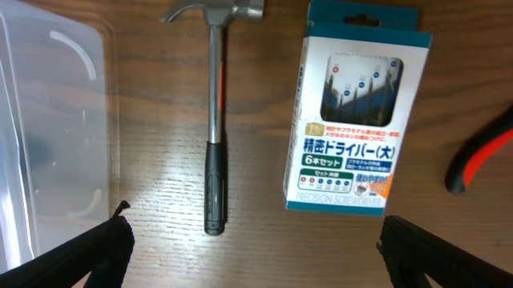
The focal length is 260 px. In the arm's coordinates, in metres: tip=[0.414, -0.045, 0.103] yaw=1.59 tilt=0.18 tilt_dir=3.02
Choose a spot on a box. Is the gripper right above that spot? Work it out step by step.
Box: pixel (362, 60)
Going straight down, the gripper lands at: (251, 151)
Offset right in the image ≈ 0.073 m
Offset up in the image ≈ 0.068 m
Image right, in the arm's axes = (cos(yaw), sin(yaw)) = (cos(1.59), sin(1.59)) = (-0.019, 1.000)
Image up, in the arm's axes = (-sin(yaw), cos(yaw)) = (-1.000, -0.019)
Move = offset right × image right + offset up × image up = 0.073 × (-0.019, 1.000) + 0.068 × (-1.000, -0.019) = (-0.069, 0.072) m
Goal = tip + move = (0.414, -0.045) + (-0.069, 0.072) = (0.345, 0.027) m
Distance to move = √((-0.069)² + 0.072²) = 0.100 m
Lined up (within 0.02 m)? 0.100 ≥ 0.02, so no
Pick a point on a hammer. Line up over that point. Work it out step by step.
Hammer: pixel (216, 21)
Going straight down, the gripper lands at: (251, 151)
Offset right in the image ≈ -0.022 m
Offset up in the image ≈ 0.090 m
Image right, in the arm's axes = (cos(yaw), sin(yaw)) = (cos(1.59), sin(1.59)) = (-0.019, 1.000)
Image up, in the arm's axes = (-sin(yaw), cos(yaw)) = (-1.000, -0.019)
Move = offset right × image right + offset up × image up = -0.022 × (-0.019, 1.000) + 0.090 × (-1.000, -0.019) = (-0.090, -0.024) m
Goal = tip + move = (0.414, -0.045) + (-0.090, -0.024) = (0.324, -0.069) m
Distance to move = √((-0.090)² + (-0.024)²) = 0.093 m
Lined up before moving (within 0.02 m)? 0.093 ≥ 0.02, so no
